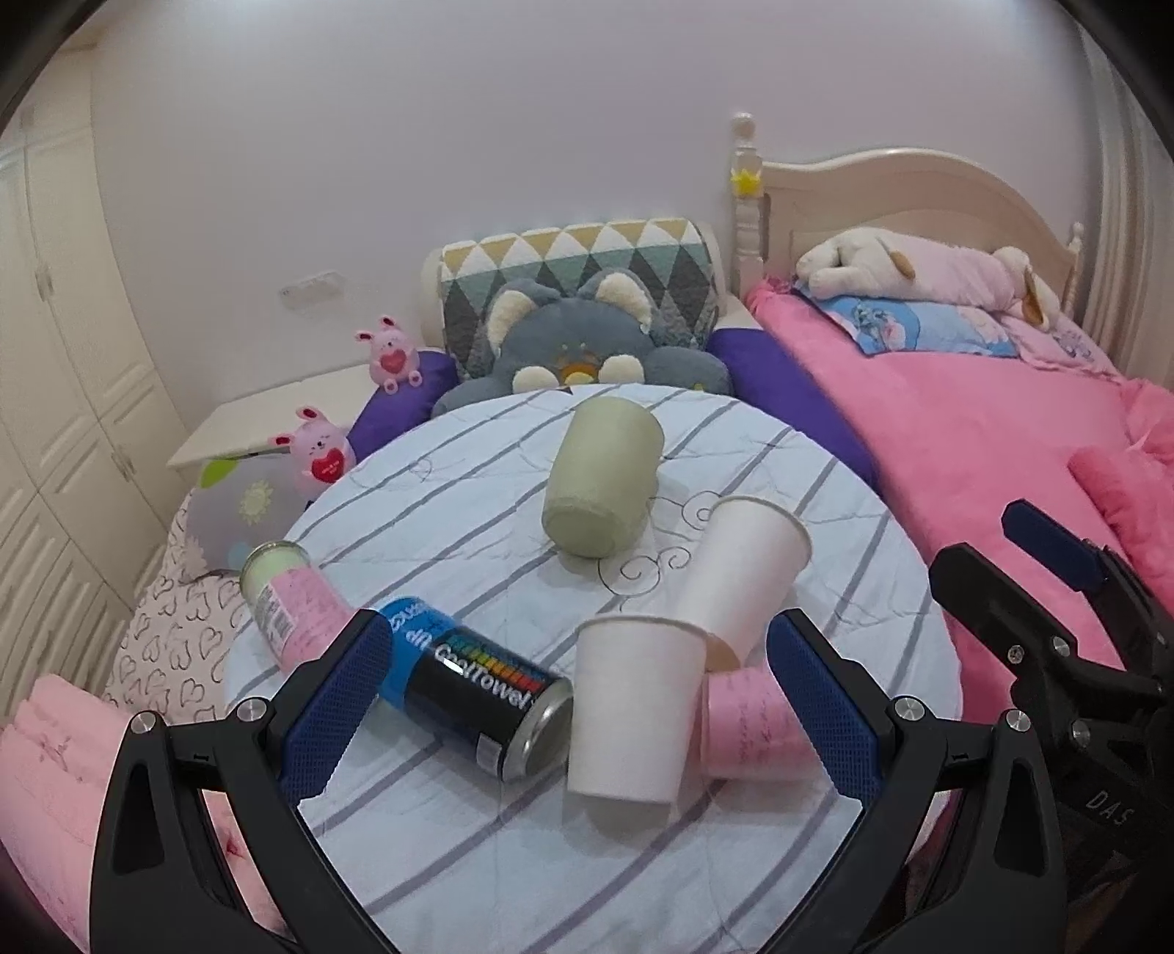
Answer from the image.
How wide does the hand have to open to take the green cup located at [602, 476] in centimeters? Leave out the unit. Answer: 8
Nearer to camera: the round table located at [453, 844], or the green cup located at [602, 476]? Answer: round table
Distance between the round table located at [453, 844] and the black can located at [477, 689] please
Give it in centimeters. Leave out the unit. Answer: 10
i need the depth for the black can located at [477, 689]
Give it in centimeters. Leave out the unit. Answer: 19
How big is the green cup located at [602, 476] along its longest side in centimeters? Leave out the unit. Answer: 12
